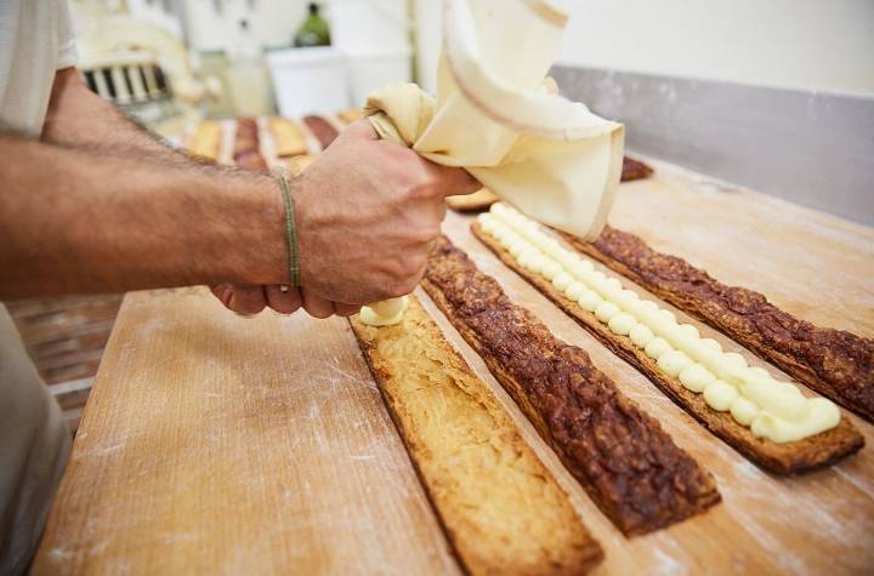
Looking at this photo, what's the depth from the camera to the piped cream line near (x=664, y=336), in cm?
~48.3 cm.
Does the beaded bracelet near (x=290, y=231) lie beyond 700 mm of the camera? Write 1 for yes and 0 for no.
0
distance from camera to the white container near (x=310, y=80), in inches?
~60.8 in.
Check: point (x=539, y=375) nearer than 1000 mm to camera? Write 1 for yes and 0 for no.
1
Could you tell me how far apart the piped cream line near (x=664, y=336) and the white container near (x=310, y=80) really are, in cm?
~130.8 cm.
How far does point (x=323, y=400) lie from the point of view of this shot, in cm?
~46.0 cm.
